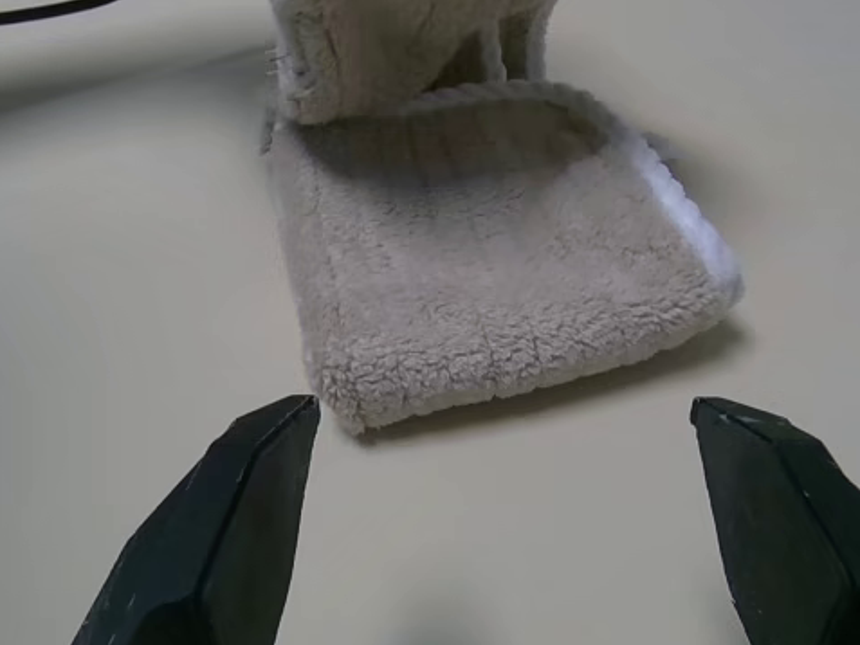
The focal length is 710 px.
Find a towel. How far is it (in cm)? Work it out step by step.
Position in the image: (493, 242)
Edge pixels: (293, 281), (689, 201)
Size in pixels = √((689 - 293)² + (281 - 201)²) = 404 px
Physical size ≈ 13.6 cm
Depth = focal length · physical size / size in pixels = 710 · 13.6 / 404 = 23.9 cm
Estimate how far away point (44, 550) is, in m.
0.19
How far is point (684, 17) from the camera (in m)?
0.40
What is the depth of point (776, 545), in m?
0.09
